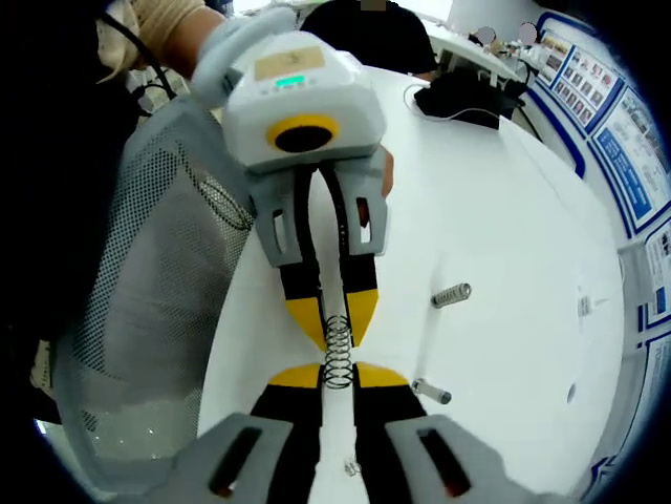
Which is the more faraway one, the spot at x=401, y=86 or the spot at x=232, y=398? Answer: The spot at x=401, y=86 is deeper.
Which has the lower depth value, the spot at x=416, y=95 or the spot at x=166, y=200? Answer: The spot at x=166, y=200, I think.
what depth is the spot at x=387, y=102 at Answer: 13.6 inches.
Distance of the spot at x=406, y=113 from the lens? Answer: 13.2 inches, roughly.
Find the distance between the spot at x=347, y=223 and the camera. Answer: It's roughly 4.9 inches from the lens.
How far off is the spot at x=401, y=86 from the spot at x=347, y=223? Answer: About 18.8 inches apart.
